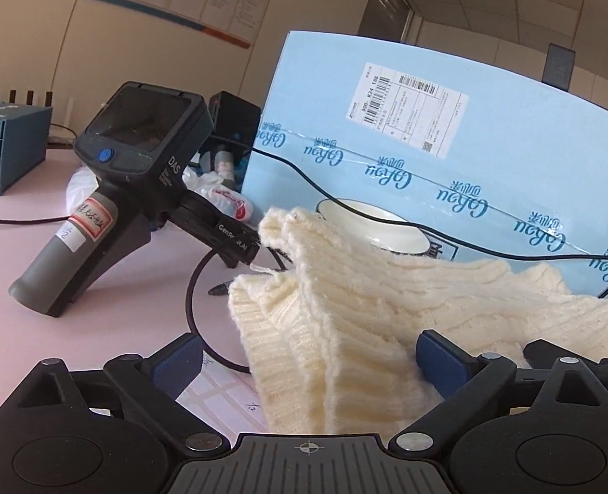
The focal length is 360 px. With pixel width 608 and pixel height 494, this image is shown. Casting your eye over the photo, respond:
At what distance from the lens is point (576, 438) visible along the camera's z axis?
1.92 inches

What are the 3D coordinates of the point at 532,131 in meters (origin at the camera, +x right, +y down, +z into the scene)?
(0.221, -0.113, 0.287)

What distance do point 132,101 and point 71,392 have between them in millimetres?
228

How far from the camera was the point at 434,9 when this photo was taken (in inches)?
124.57

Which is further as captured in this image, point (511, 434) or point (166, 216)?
point (166, 216)

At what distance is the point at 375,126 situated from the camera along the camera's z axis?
0.384 metres

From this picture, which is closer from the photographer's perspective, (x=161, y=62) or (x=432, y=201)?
(x=432, y=201)

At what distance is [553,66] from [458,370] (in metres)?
0.441

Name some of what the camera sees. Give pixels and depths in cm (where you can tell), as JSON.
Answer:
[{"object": "white bowl", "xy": [382, 225], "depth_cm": 34.4}, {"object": "large light-blue carton", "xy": [454, 148], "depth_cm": 33.7}, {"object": "cream cable-knit sweater", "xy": [358, 298]}, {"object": "black cable", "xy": [360, 213]}]

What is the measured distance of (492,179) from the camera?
12.54 inches

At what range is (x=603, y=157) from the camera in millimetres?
246

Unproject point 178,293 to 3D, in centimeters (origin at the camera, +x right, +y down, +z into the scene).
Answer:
(-10.0, 3.7, 27.5)

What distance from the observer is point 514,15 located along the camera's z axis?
8.132 ft

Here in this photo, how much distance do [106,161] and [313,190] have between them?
266mm

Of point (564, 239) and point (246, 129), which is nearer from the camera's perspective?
point (564, 239)

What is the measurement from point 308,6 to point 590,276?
2640 millimetres

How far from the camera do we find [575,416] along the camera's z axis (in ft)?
0.181

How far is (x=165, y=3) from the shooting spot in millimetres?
1426
